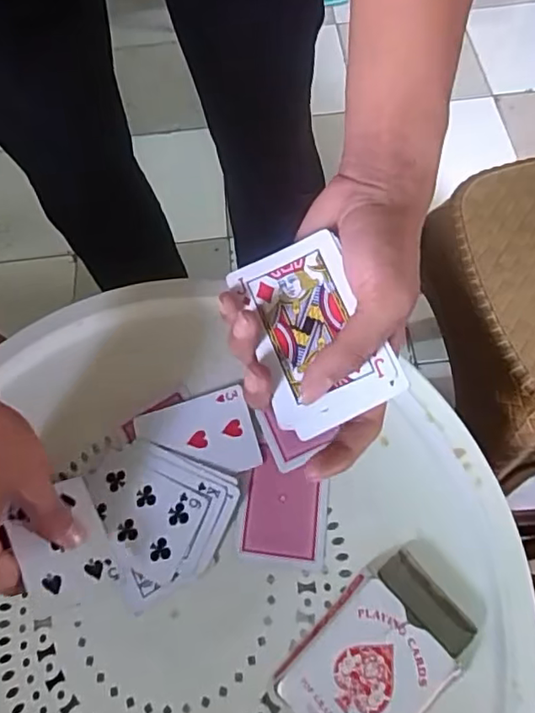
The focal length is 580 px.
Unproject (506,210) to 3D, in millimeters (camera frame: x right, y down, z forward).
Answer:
(235, -145, 561)

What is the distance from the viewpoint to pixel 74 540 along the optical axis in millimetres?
401

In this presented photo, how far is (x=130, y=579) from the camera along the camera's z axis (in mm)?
411

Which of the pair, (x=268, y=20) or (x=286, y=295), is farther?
(x=268, y=20)

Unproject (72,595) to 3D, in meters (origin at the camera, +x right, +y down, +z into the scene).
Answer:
(-0.132, 0.159, 0.410)

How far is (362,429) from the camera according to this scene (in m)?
0.304

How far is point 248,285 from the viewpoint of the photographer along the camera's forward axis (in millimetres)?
310

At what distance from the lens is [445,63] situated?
0.283m

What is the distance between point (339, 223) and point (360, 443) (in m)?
0.115

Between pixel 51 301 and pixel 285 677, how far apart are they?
0.865 metres

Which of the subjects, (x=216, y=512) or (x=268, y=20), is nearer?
(x=216, y=512)

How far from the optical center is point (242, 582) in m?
0.408

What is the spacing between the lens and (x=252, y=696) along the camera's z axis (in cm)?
38.6

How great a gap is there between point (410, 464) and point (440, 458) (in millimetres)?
21

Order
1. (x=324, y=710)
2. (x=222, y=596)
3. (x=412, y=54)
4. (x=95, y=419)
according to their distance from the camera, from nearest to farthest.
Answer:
(x=412, y=54) → (x=324, y=710) → (x=222, y=596) → (x=95, y=419)

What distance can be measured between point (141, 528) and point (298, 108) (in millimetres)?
423

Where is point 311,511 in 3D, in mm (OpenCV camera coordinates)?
(30, 106, 421)

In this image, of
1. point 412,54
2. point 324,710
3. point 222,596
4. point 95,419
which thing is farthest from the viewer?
point 95,419

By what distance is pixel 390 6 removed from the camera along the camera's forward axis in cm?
27.3

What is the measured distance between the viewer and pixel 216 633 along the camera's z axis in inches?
15.69

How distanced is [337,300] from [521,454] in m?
0.355

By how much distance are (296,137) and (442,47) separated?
0.327 metres

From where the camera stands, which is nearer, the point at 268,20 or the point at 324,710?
the point at 324,710
